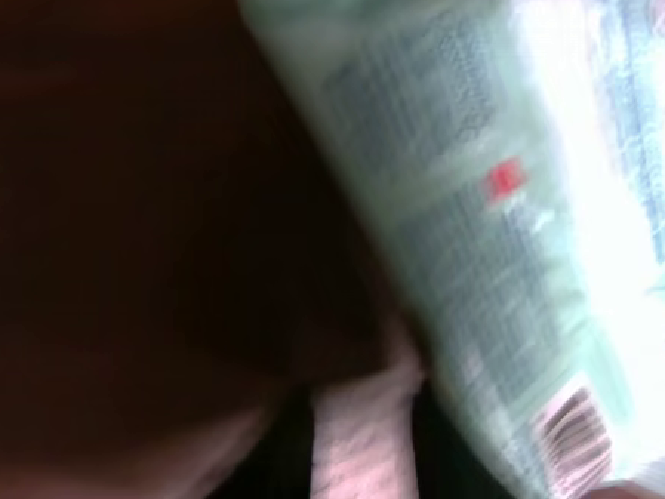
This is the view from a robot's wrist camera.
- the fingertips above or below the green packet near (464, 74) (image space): Below.
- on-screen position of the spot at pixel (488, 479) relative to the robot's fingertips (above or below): Below.
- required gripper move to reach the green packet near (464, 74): Right: 0.018 m; up: 0.061 m; forward: 0.007 m.
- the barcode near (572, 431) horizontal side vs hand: Right.
